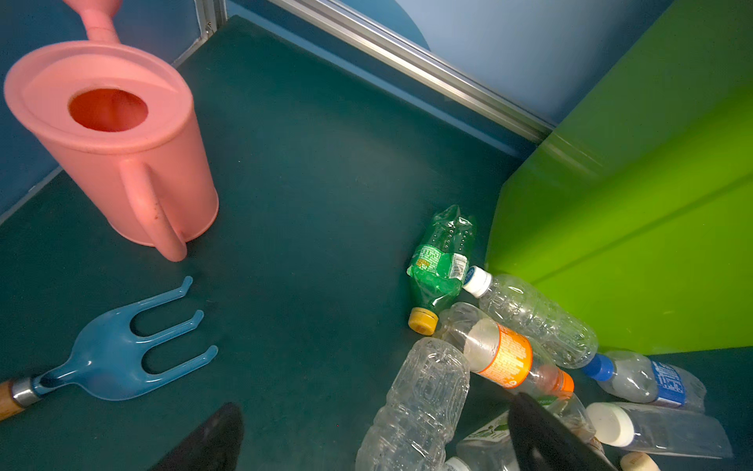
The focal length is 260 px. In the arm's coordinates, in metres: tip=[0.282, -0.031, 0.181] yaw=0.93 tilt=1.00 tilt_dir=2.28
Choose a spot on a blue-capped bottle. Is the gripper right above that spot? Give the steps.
Blue-capped bottle: at (647, 381)
Going straight down, the gripper lands at: (304, 415)
Offset right in the image ≈ 0.405 m
Offset up in the image ≈ 0.031 m
Image right, in the arm's axes = (cos(yaw), sin(yaw)) = (cos(0.93), sin(0.93)) = (0.598, 0.802)
Image up, in the arm's axes = (-sin(yaw), cos(yaw)) = (-0.802, 0.598)
Move = offset right * image right + offset up * image up = 0.405 * (0.598, 0.802) + 0.031 * (-0.802, 0.598) = (0.217, 0.343) m
New position = tip + move = (0.282, -0.031) + (0.217, 0.343) = (0.499, 0.312) m
Length of the move = sqrt(0.217^2 + 0.343^2) = 0.406 m
Lined up (within 0.02 m)? 0.406 >= 0.02, so no
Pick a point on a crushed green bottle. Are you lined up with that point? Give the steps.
Crushed green bottle: at (437, 269)
Going straight down, the gripper lands at: (304, 415)
Offset right in the image ≈ 0.133 m
Offset up in the image ≈ 0.138 m
Image right, in the arm's axes = (cos(yaw), sin(yaw)) = (cos(0.93), sin(0.93)) = (0.598, 0.802)
Image up, in the arm's axes = (-sin(yaw), cos(yaw)) = (-0.802, 0.598)
Move = offset right * image right + offset up * image up = 0.133 * (0.598, 0.802) + 0.138 * (-0.802, 0.598) = (-0.031, 0.189) m
New position = tip + move = (0.282, -0.031) + (-0.031, 0.189) = (0.251, 0.158) m
Length of the move = sqrt((-0.031)^2 + 0.189^2) = 0.192 m
Lined up (within 0.02 m)? 0.192 >= 0.02, so no
